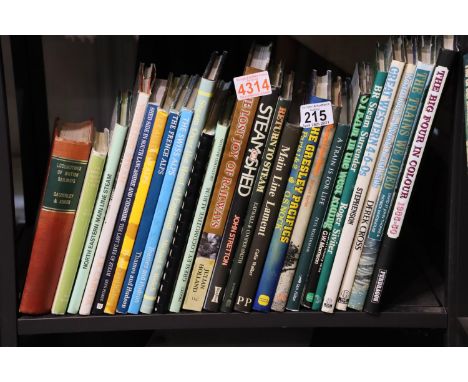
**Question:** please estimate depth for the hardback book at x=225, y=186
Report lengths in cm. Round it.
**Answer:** About 104 centimeters

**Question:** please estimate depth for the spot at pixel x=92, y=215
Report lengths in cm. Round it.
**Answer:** About 105 centimeters

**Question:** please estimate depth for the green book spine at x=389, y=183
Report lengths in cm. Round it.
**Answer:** About 103 centimeters

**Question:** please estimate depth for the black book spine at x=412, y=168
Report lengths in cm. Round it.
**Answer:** About 102 centimeters

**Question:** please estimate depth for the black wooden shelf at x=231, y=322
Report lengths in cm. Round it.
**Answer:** About 108 centimeters

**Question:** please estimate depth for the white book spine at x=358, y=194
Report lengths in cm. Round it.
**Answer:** About 104 centimeters

